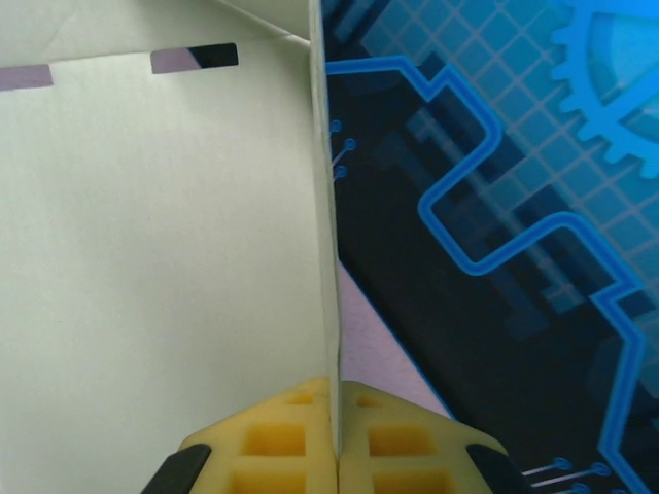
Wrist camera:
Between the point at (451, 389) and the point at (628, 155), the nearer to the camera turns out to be the point at (628, 155).
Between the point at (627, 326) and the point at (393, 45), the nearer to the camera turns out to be the point at (627, 326).
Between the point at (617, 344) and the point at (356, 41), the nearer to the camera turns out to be the point at (617, 344).
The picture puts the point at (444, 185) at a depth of 53.5 centimeters.
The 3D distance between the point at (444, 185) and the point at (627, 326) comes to 26.7 centimeters.
